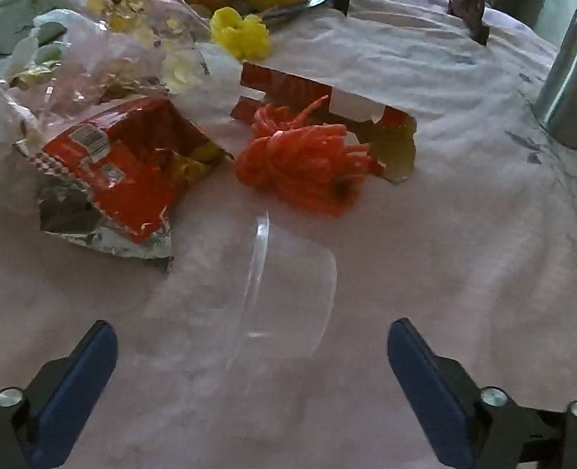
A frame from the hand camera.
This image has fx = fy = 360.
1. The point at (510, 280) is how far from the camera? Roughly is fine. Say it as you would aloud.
seventeen centimetres
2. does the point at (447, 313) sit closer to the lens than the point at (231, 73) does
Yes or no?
yes
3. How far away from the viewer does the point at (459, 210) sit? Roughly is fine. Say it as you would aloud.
twenty centimetres
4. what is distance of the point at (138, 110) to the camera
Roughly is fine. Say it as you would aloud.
seventeen centimetres
